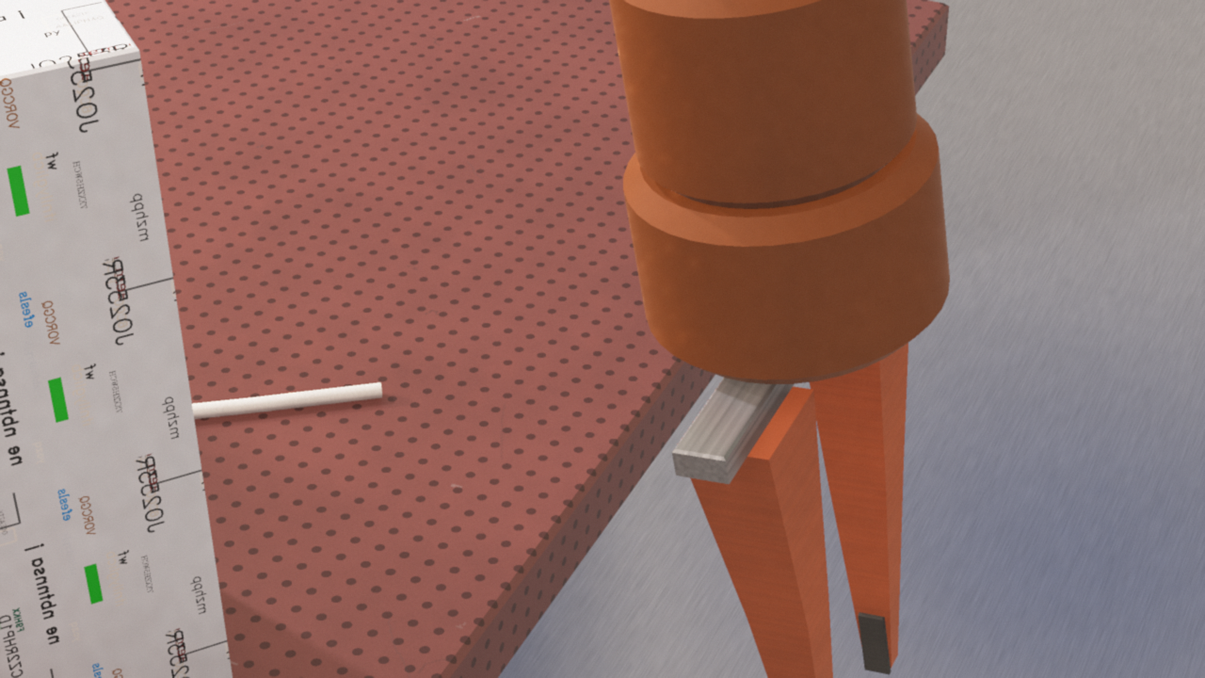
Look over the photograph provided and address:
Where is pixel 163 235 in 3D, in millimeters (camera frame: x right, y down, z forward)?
(-103, -24, 508)

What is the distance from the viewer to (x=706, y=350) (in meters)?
0.386

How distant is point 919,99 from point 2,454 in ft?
6.726

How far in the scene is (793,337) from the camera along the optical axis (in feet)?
1.238

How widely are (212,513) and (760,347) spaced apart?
1.071 feet

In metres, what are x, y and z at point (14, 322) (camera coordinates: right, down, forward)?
(-0.137, -0.004, 0.502)

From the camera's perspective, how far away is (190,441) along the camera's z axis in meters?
0.542

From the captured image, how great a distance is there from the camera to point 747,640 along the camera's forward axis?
1736 millimetres

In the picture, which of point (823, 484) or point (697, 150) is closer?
point (697, 150)

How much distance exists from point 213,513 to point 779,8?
0.368m

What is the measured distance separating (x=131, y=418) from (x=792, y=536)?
201 mm

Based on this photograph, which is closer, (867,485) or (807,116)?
(807,116)

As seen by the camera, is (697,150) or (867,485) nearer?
(697,150)

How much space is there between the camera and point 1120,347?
2.068 metres

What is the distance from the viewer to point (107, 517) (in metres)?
0.543

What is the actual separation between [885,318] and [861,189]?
0.025 m

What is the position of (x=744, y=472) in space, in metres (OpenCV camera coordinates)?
(0.025, 0.024, 0.386)

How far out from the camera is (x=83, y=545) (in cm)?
54.4

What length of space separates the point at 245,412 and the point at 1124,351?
1488mm

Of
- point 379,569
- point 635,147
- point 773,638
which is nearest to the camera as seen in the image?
point 635,147

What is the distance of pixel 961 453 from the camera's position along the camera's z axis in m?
1.935

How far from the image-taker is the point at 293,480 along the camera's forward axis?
0.679m

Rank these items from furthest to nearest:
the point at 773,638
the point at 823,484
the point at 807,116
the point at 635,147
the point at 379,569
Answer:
1. the point at 823,484
2. the point at 379,569
3. the point at 773,638
4. the point at 635,147
5. the point at 807,116
